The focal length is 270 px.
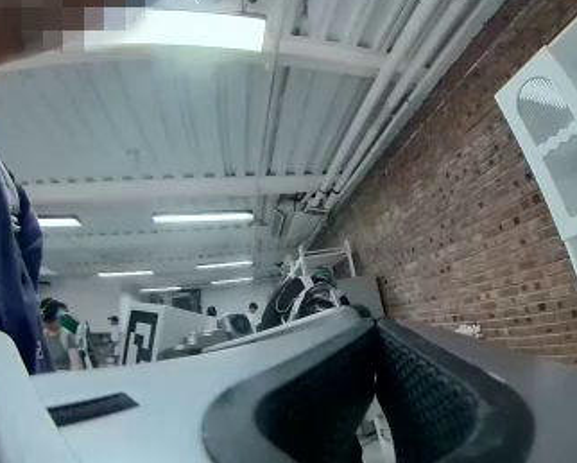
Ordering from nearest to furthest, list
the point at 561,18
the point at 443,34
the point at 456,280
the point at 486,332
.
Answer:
the point at 561,18 → the point at 443,34 → the point at 486,332 → the point at 456,280

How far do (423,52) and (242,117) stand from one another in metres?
1.616

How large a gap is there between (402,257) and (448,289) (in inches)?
24.11

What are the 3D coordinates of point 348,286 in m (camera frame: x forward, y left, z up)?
(2.680, -0.572, -0.554)

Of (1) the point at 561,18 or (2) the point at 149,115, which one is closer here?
(1) the point at 561,18

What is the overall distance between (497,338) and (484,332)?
0.326ft

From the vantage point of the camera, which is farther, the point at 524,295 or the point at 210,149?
the point at 210,149

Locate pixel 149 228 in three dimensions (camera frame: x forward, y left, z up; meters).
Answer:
(4.466, 2.225, -0.007)

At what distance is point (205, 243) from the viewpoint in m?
5.178

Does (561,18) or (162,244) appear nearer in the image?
(561,18)

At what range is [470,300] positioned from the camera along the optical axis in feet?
4.839

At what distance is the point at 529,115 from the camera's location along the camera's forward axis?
0.649 meters

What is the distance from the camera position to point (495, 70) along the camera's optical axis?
99.9 cm

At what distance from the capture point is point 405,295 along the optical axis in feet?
7.368

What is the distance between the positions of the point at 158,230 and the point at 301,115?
10.786 ft

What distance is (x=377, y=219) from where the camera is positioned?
262.8 cm

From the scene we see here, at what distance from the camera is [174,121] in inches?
90.71

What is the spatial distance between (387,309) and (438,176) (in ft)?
4.980

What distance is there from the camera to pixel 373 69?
62.89 inches

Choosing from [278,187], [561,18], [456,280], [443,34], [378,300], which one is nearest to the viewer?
[561,18]

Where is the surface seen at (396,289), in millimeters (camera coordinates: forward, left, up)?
(2385, -966, -569)

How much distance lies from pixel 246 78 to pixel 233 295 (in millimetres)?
3998

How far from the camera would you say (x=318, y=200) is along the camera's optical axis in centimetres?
319.3
